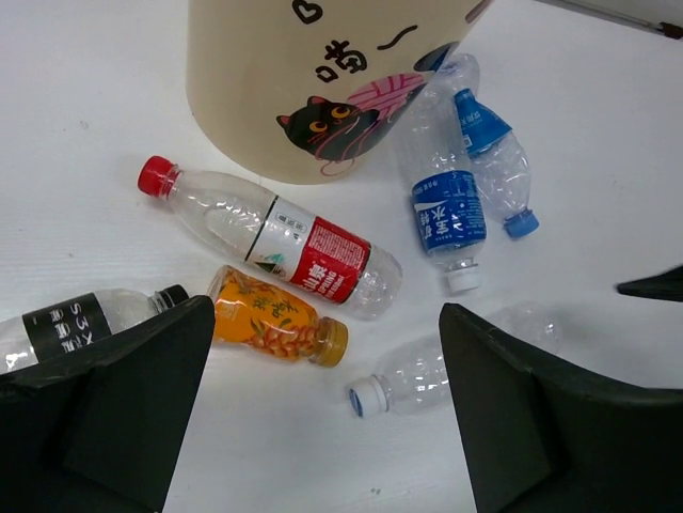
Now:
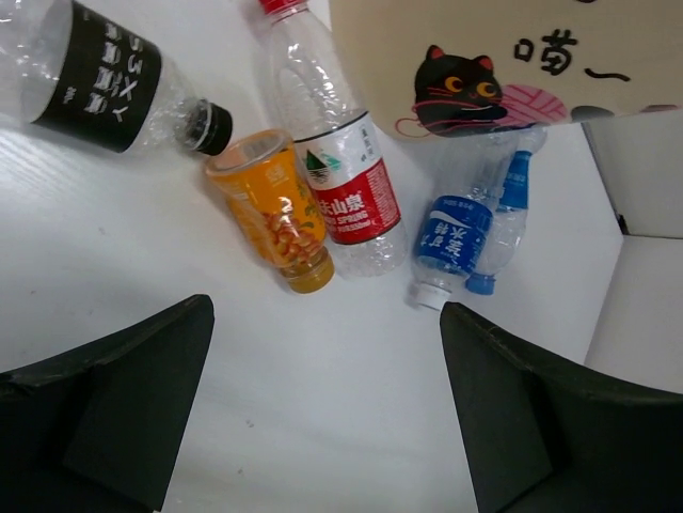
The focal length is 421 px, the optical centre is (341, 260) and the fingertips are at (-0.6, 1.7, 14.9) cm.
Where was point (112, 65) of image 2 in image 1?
[68, 336]
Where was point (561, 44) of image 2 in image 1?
[341, 50]
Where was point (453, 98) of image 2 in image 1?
[330, 134]
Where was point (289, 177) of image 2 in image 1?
[241, 302]
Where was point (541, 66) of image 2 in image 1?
[350, 72]
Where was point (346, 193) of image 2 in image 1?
[306, 270]
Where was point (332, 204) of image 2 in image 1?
[305, 284]
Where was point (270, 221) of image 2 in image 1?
[253, 343]
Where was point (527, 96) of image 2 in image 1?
[371, 92]
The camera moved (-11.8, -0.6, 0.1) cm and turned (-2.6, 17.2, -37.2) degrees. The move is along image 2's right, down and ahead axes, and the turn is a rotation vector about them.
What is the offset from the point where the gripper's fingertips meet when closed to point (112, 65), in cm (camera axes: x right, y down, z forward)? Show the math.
Same point in image 1: (68, 336)
Lens distortion: small
Without the rotation = (68, 336) rotated by (2.6, -17.2, 37.2) degrees = (-136, 53)
Shift in x = -136 - 112 = -248 px
Pixels from centre = -136 - 341 = -477 px
Depth = (focal length · move right - pixels from centre · move ahead) / shift = (421 · (-11.8) - (-477) · 0.1) / (-248) = (-4967.8 - (-47.7)) / (-248) = -4920.1 / (-248) = 19.8 cm
Right of the camera ≈ -10.9 cm
Down from the camera ≈ -9.3 cm
Offset = (right, down, depth) - fingertips = (-10.9, -9.3, 19.8) - (-0.6, 1.7, 14.9) = (-10.3, -11.0, 4.9) cm
If I closed now, would that point be between the fingertips? no
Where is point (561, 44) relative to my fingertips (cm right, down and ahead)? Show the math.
Same point in image 1: (341, 50)
Lens distortion: small
Without the rotation = (341, 50) rotated by (2.6, -17.2, 37.2) degrees = (358, 32)
Shift in x = 358 - 561 = -203 px
Pixels from centre = 358 - 341 = 17 px
Depth = (focal length · move right - pixels from centre · move ahead) / shift = (421 · (-11.8) - 17 · 0.1) / (-203) = (-4967.8 - 1.7) / (-203) = -4969.5 / (-203) = 24.5 cm
Right of the camera ≈ 13.0 cm
Down from the camera ≈ -12.8 cm
Offset = (right, down, depth) - fingertips = (13.0, -12.8, 24.5) - (-0.6, 1.7, 14.9) = (13.6, -14.5, 9.6) cm
If I closed now, would that point be between the fingertips? no
